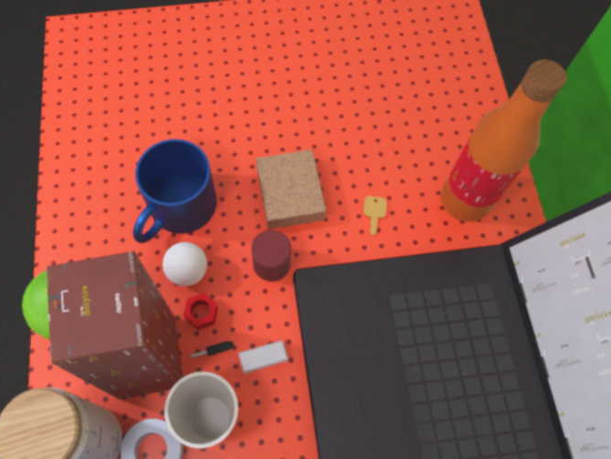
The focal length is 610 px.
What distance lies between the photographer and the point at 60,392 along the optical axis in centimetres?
49.4

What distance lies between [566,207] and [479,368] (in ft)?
2.07

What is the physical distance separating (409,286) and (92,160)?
0.40 meters

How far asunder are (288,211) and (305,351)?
154mm

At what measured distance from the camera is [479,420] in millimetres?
611

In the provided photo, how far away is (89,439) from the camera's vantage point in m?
0.49

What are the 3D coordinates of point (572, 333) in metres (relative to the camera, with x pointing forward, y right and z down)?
(0.606, 0.258, 0.101)

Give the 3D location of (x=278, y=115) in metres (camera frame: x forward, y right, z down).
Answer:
(0.753, -0.033, -0.141)

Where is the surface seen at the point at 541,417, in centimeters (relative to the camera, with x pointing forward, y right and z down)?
(61.6, 23.2, 18.5)

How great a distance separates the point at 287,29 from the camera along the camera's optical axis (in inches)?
31.69

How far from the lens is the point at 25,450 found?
0.46m

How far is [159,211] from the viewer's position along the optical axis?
63.7 centimetres

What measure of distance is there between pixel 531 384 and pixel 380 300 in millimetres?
170

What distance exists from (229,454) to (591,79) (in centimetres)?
83.9

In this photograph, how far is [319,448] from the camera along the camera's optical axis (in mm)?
595

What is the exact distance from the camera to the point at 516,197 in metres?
0.72

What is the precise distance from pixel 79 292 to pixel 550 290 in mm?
454

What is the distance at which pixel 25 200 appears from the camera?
1641mm
